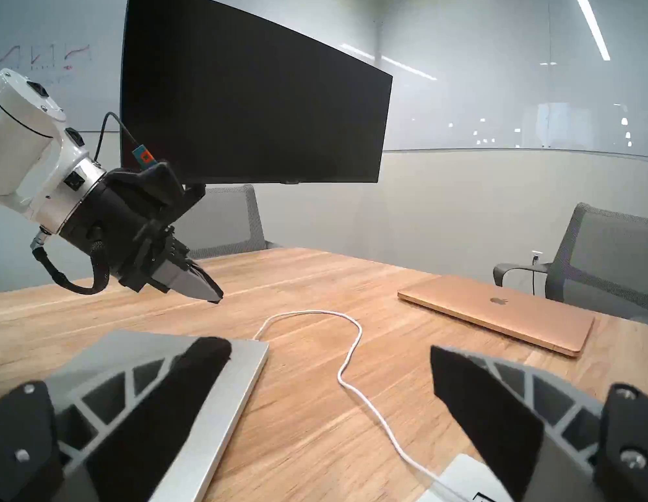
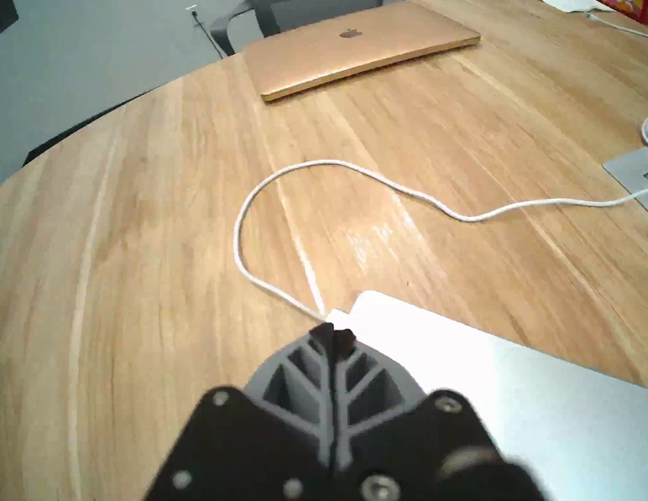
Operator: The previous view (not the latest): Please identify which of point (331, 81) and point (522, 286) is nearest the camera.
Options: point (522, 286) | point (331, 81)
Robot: point (331, 81)
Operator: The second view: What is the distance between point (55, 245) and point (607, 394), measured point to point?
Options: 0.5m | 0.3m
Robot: 0.5m
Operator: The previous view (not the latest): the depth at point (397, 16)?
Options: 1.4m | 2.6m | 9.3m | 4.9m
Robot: 2.6m
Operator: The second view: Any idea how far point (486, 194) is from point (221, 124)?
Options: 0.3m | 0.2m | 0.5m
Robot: 0.3m
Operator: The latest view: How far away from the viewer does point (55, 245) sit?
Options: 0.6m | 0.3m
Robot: 0.3m
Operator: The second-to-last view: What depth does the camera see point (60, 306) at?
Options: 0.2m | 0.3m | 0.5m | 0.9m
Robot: 0.5m
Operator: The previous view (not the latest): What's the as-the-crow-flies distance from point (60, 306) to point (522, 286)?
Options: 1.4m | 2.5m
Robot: 2.5m
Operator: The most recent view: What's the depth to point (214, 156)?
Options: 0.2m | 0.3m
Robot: 0.3m
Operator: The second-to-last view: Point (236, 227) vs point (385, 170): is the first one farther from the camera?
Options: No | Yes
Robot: No
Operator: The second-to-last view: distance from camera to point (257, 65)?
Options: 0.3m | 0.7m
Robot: 0.7m
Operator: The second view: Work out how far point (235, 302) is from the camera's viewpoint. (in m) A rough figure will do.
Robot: 0.2m
